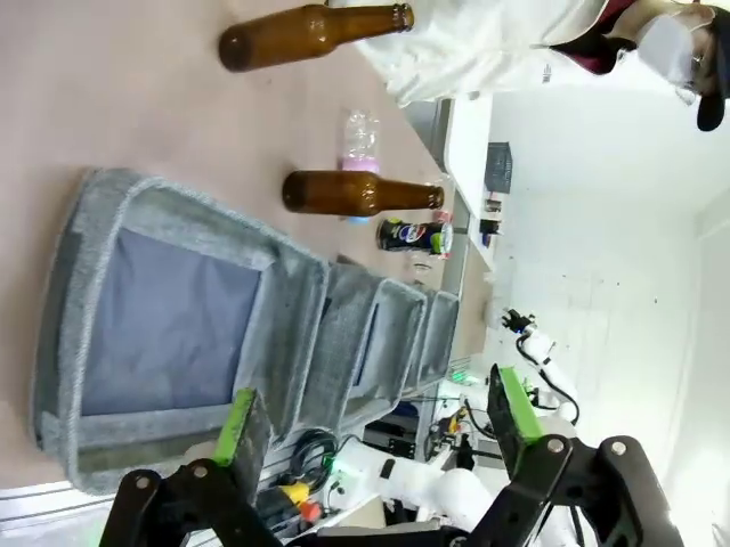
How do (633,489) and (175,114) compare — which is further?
(175,114)

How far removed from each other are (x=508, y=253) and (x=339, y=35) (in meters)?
3.708

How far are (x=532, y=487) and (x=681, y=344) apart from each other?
3.991 metres

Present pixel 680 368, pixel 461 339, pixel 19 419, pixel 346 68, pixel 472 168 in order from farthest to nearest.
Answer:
pixel 680 368 > pixel 461 339 > pixel 472 168 > pixel 346 68 > pixel 19 419

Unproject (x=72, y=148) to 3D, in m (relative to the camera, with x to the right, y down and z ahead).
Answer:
(-0.221, -0.099, 0.246)

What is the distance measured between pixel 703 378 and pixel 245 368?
3805mm

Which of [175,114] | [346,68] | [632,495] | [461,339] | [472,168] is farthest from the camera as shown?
[461,339]

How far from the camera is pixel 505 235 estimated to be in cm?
377.2

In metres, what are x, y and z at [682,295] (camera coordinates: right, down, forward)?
(2.845, 0.142, 2.930)

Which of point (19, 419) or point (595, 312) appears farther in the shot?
point (595, 312)

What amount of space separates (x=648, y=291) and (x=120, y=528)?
13.100 ft

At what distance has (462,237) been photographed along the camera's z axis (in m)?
1.937

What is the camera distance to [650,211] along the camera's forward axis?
10.247 feet

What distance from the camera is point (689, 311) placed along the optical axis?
2.883 metres

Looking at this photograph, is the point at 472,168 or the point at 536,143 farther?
the point at 536,143

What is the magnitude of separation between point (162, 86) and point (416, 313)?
58.7 centimetres

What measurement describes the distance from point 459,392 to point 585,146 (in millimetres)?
2277

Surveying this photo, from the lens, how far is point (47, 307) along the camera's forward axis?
0.769 ft

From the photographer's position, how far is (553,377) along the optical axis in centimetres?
199.0

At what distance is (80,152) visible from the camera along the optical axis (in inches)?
9.95

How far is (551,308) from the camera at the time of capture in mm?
3543

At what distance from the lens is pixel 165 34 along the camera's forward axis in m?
0.297

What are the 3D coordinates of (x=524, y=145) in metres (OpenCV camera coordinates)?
(1.371, -1.162, 3.259)
